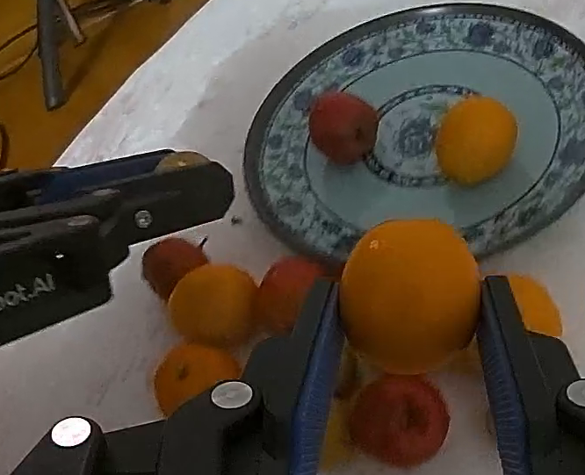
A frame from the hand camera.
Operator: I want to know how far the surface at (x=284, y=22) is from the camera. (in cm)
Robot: 36.5cm
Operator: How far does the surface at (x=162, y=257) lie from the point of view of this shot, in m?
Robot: 0.230m
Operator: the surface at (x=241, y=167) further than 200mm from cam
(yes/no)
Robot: yes
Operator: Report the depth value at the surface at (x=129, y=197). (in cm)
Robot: 14.7cm
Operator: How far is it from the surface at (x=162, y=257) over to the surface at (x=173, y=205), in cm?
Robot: 7.7cm
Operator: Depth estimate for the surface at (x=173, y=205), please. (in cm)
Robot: 15.9cm
